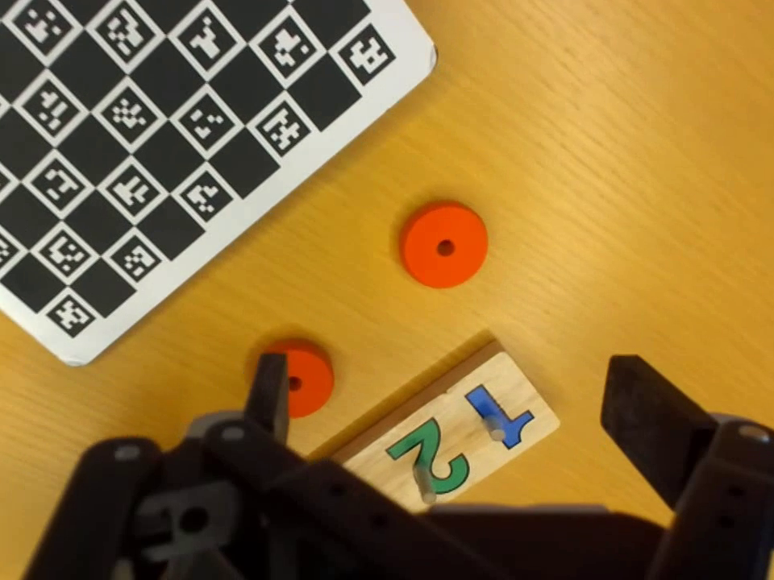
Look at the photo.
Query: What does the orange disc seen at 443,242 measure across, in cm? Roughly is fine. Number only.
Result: 4
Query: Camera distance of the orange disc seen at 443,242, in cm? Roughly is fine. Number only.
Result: 25
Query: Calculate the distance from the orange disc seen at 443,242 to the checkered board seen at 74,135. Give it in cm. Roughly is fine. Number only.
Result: 15
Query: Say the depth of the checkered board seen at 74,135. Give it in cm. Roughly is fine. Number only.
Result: 22
